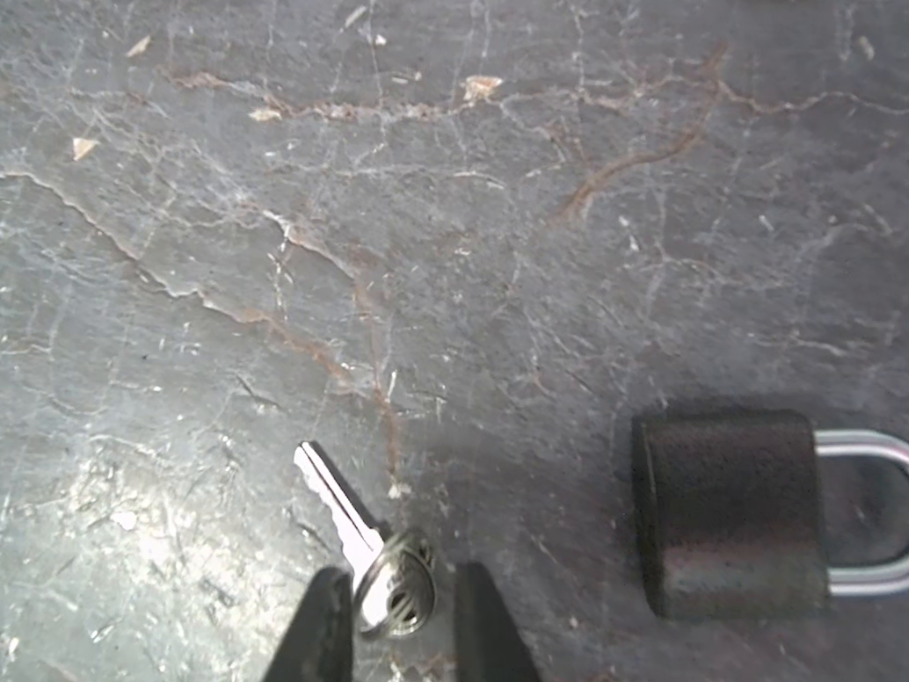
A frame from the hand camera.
Query: Which way along the image's horizontal axis does the key at (x=391, y=561) need to go to meet the black padlock at (x=725, y=468)? Reply with left or right.
Result: right
Query: With a forward move of 0.03 m, do the fingertips end up beyond where they'd be level with the key at (x=391, y=561)? Yes or no?
Result: Yes
Query: Considering only up and down in the image, which one takes the gripper away from the black padlock at (x=725, y=468)?
Result: down
